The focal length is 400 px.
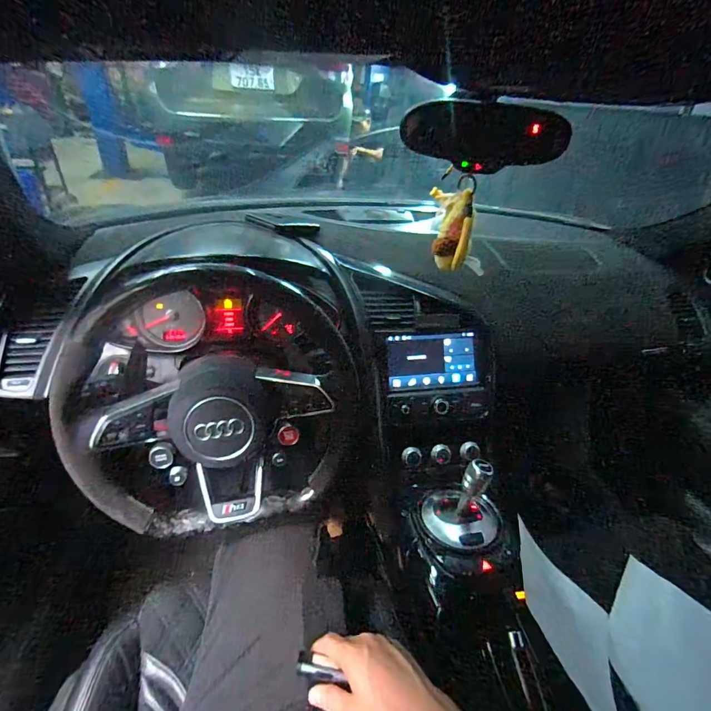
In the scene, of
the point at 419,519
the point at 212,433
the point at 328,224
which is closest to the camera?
the point at 212,433

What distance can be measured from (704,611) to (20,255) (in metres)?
1.242

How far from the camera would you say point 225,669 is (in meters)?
0.493

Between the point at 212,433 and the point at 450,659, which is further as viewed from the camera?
the point at 450,659

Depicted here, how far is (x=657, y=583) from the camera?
2.276 feet

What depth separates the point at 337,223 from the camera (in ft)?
3.008

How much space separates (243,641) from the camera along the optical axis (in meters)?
0.507

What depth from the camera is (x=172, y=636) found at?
2.052 feet

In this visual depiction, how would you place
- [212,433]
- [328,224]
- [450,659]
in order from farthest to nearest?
[328,224] > [450,659] > [212,433]

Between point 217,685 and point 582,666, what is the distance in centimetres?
48.9

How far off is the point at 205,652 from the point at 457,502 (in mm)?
428

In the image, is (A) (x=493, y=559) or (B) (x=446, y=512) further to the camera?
(B) (x=446, y=512)

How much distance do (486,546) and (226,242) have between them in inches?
26.88

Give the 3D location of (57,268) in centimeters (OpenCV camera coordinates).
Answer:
(-50.4, -14.6, 67.0)

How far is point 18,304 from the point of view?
2.011 ft

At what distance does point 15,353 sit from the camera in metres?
0.605

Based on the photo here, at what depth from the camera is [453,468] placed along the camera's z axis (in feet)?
2.378

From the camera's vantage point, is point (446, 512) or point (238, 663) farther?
point (446, 512)

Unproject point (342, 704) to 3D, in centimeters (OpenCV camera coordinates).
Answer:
(-1.4, 36.7, 41.7)

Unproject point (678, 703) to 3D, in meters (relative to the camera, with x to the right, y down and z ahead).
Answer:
(0.479, 0.516, 0.588)

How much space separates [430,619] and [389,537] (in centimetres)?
12.6

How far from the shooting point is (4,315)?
599 mm

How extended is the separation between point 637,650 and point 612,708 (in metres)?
0.166
